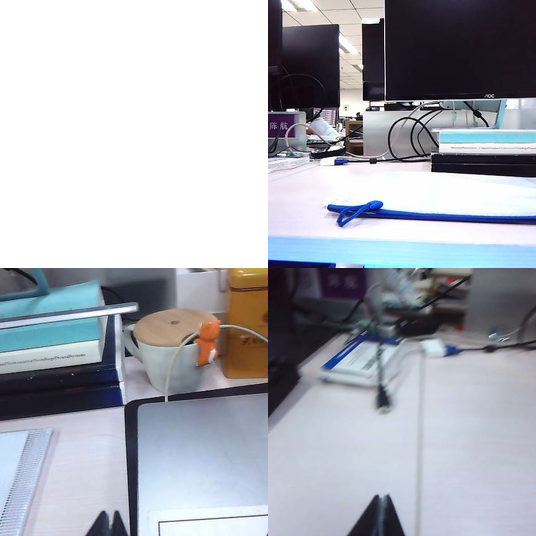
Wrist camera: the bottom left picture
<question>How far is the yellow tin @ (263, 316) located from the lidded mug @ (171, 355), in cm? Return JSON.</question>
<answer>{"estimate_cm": 11.8}</answer>
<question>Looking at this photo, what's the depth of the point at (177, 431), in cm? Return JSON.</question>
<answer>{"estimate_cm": 27.8}</answer>
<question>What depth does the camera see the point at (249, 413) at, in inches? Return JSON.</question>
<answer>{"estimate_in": 11.3}</answer>
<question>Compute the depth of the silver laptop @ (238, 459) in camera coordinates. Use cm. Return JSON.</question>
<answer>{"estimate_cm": 24.1}</answer>
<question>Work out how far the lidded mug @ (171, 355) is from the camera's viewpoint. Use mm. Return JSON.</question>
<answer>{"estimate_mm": 328}</answer>
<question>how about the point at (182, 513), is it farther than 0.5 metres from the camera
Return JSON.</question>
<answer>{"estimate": false}</answer>
